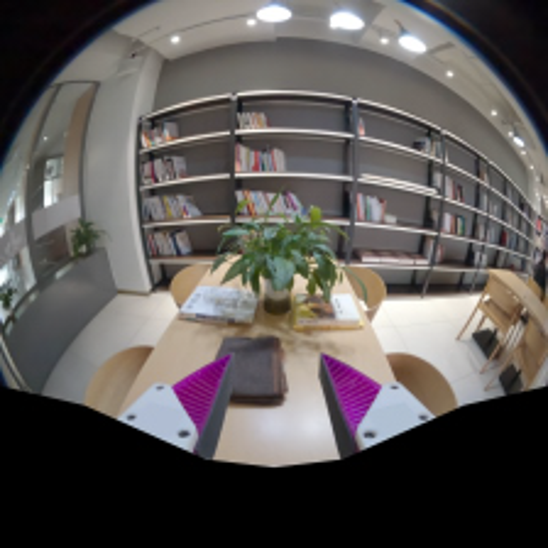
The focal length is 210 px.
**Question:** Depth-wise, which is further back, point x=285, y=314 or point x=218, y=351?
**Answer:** point x=285, y=314

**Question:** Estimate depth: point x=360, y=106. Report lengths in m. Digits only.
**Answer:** 1.45

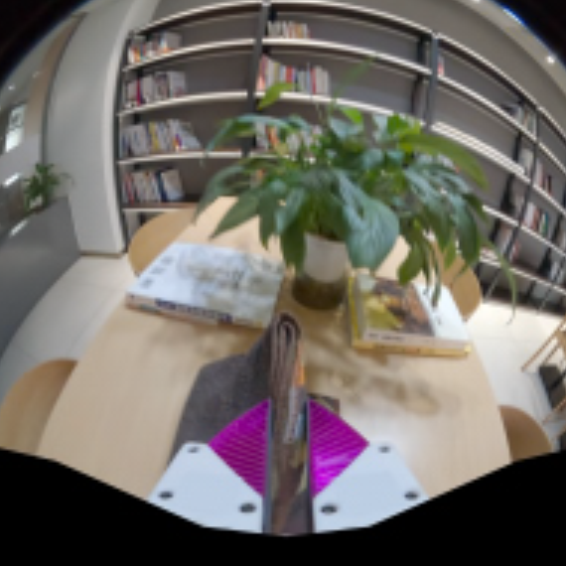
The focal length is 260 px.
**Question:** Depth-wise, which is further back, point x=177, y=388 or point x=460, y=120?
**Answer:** point x=460, y=120

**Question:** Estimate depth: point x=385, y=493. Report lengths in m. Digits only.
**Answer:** 0.06

